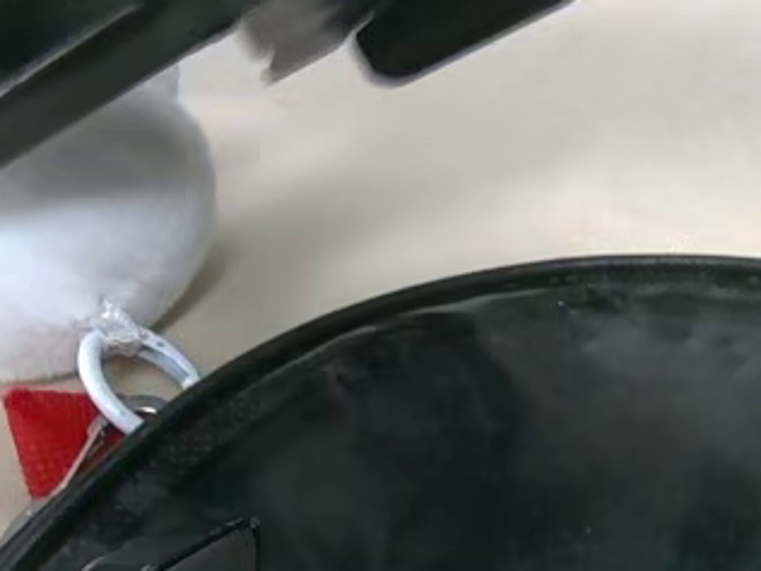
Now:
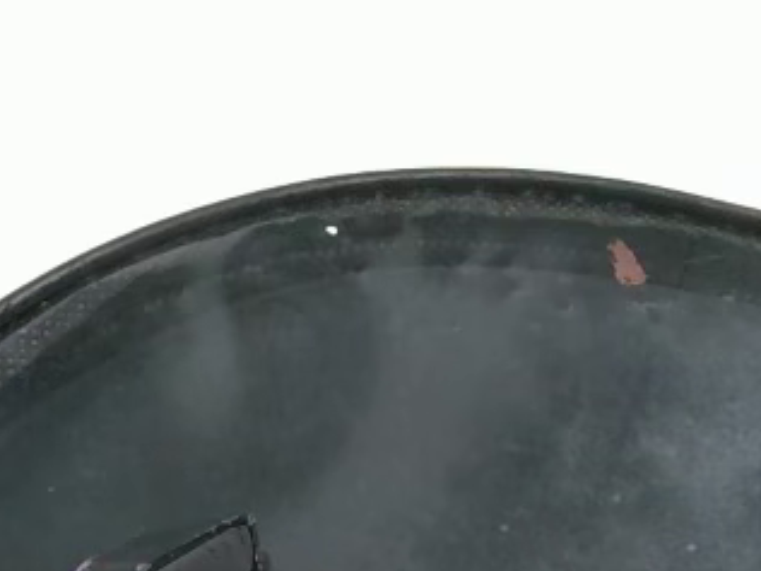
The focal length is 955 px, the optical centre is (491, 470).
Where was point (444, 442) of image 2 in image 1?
[670, 498]
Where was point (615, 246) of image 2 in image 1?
out of view
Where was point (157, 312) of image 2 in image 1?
[396, 351]
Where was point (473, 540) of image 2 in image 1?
out of view
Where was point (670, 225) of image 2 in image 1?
out of view
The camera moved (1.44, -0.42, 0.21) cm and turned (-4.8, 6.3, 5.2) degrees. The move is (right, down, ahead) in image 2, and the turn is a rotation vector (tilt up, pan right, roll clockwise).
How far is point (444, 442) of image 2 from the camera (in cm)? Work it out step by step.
Same point in image 1: (670, 498)
Lens distortion: small
With the camera's turn undone = (670, 498) rotated by (4.8, -6.3, -5.2) degrees = (562, 407)
Shift in x = 562 − 444 = 118 px
Pixels from centre = 562 − 491 = 71 px
Depth = (focal length × move right − pixels from centre × move ahead) ÷ shift = (955 × 1.44 − 71 × 0.21) ÷ 118 = (1375.2 − 14.91) ÷ 118 = 1360.29 ÷ 118 = 11.5 cm
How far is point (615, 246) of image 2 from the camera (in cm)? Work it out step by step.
Same point in image 1: out of view, so can't triangulate
Depth by eye ≈ 13.1 cm
